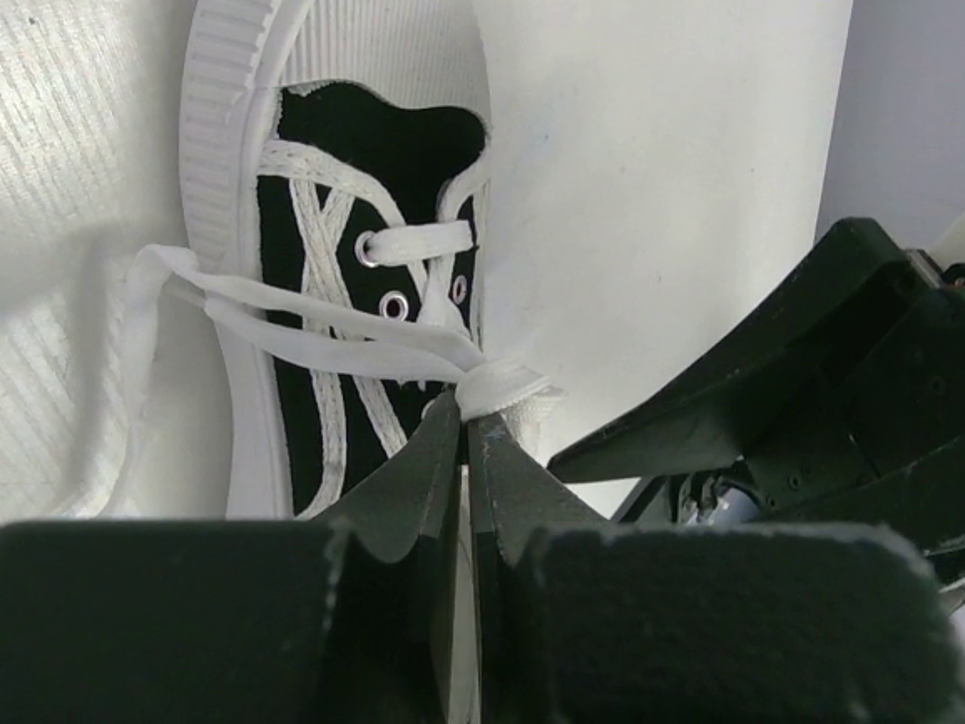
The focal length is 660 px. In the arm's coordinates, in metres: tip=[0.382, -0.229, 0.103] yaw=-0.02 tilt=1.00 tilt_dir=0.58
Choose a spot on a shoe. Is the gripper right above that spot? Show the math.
Shoe: at (335, 106)
Where the gripper would land: (397, 383)
Offset right in the image: about 0.005 m, ignoring height (the point only appears left of the landing spot because of the viewpoint)
Offset up in the image: about 0.064 m
Image right, in the arm's axes = (cos(yaw), sin(yaw)) = (cos(-0.02), sin(-0.02)) = (1.000, -0.020)
Image up, in the arm's axes = (-sin(yaw), cos(yaw)) = (0.020, 1.000)
Move = offset right * image right + offset up * image up = 0.005 * (1.000, -0.020) + 0.064 * (0.020, 1.000) = (0.006, 0.064) m
Goal = tip + move = (0.382, -0.229) + (0.006, 0.064) = (0.388, -0.165) m
Length of the move = sqrt(0.006^2 + 0.064^2) = 0.064 m
Lined up (within 0.02 m)? 0.064 >= 0.02, so no
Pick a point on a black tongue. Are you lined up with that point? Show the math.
Black tongue: at (412, 151)
Where the gripper would land: (397, 383)
Offset right in the image: about 0.029 m
Offset up in the image: about 0.052 m
Image right, in the arm's axes = (cos(yaw), sin(yaw)) = (cos(-0.02), sin(-0.02)) = (1.000, -0.020)
Image up, in the arm's axes = (-sin(yaw), cos(yaw)) = (0.020, 1.000)
Move = offset right * image right + offset up * image up = 0.029 * (1.000, -0.020) + 0.052 * (0.020, 1.000) = (0.030, 0.051) m
Goal = tip + move = (0.382, -0.229) + (0.030, 0.051) = (0.412, -0.178) m
Length of the move = sqrt(0.030^2 + 0.051^2) = 0.059 m
Lined up (within 0.02 m)? 0.059 >= 0.02, so no
